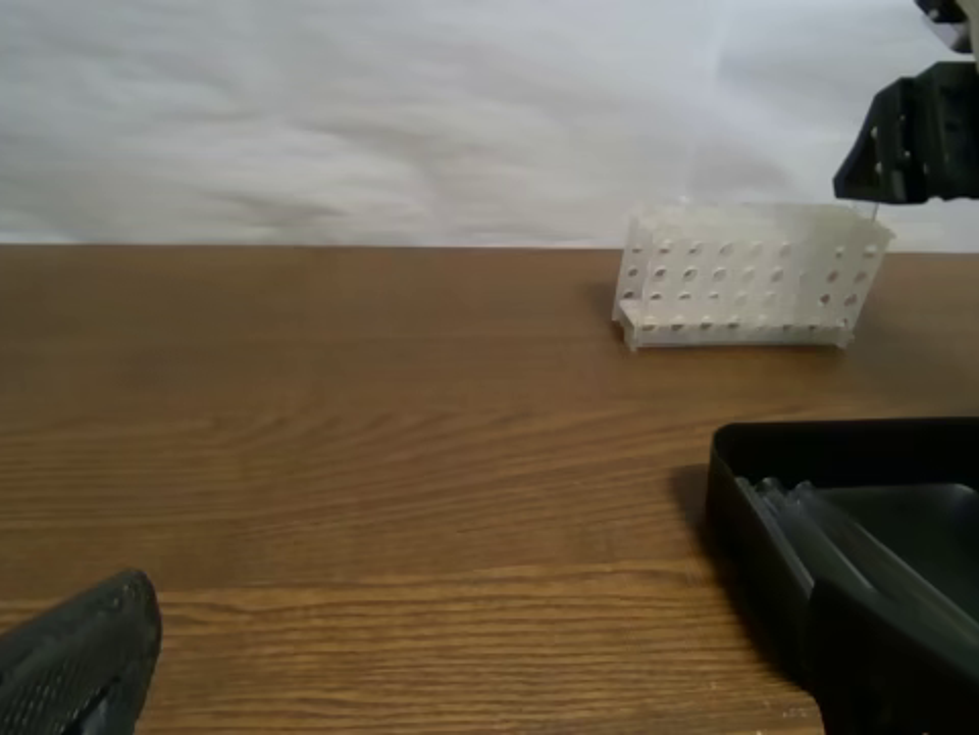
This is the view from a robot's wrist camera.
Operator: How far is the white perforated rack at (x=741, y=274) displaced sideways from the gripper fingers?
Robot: Best guess: 6.8 inches right.
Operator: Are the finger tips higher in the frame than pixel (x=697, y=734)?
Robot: Yes.
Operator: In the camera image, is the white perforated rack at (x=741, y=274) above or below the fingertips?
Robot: In the camera image, the white perforated rack at (x=741, y=274) is above the fingertips.
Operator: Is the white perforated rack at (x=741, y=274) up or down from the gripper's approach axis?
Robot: Shift down.
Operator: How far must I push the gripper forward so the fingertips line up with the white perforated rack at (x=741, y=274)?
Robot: Around 14.7 inches to go.
